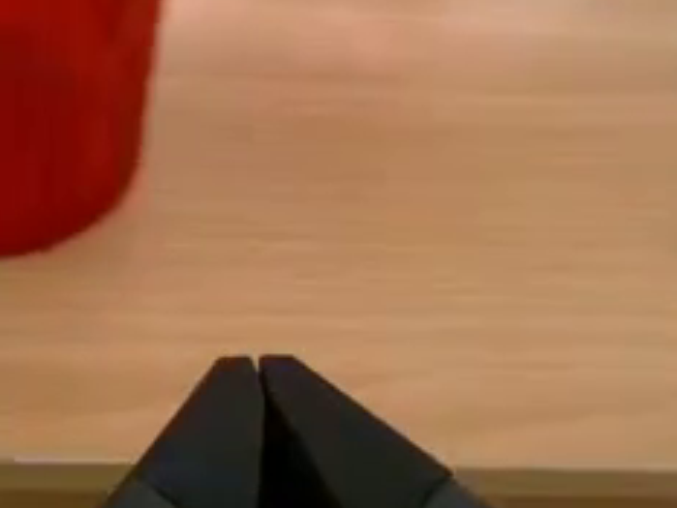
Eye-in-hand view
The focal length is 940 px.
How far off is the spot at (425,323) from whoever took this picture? approx. 0.185 m
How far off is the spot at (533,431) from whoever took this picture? approx. 0.178 m
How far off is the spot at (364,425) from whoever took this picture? approx. 0.087 m
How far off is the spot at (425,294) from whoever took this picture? approx. 0.188 m
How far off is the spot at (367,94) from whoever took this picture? approx. 0.216 m
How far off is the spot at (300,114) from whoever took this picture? approx. 0.207 m
